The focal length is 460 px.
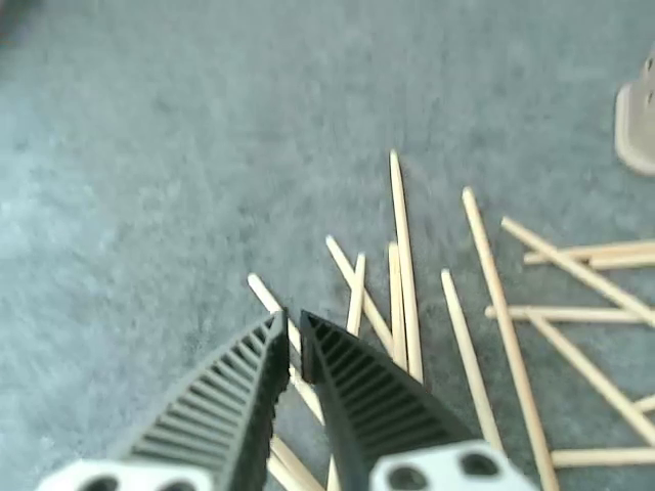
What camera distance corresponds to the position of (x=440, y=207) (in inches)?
10.04

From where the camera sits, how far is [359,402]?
9.4 cm

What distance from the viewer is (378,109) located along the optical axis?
296mm

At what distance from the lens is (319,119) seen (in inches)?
11.64

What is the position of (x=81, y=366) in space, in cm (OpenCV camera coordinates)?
(-11.8, 5.8, 22.4)

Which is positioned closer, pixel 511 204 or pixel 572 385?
pixel 572 385

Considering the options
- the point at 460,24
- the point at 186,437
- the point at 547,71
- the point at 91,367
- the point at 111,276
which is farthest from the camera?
the point at 460,24

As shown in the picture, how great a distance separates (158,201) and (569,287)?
0.226 meters

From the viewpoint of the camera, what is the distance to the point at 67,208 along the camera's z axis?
0.274 metres

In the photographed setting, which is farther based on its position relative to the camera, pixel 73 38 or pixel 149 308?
pixel 73 38

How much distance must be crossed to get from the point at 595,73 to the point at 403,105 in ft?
0.411

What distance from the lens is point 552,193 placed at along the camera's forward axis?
0.834ft

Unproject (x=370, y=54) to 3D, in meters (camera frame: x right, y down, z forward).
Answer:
(0.032, -0.134, 0.323)

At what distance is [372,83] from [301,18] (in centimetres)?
8.9

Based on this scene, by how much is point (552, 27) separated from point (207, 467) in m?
0.359

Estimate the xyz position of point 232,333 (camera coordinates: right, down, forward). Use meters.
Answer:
(-0.045, 0.043, 0.226)

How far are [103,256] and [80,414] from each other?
84 mm

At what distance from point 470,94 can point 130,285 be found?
0.234 meters

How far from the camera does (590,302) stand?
0.221m

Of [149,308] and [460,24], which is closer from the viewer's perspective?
[149,308]

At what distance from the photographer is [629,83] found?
0.289 m

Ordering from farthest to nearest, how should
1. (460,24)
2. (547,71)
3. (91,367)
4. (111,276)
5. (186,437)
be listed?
(460,24) > (547,71) > (111,276) > (91,367) > (186,437)

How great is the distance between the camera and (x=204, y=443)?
0.082 m
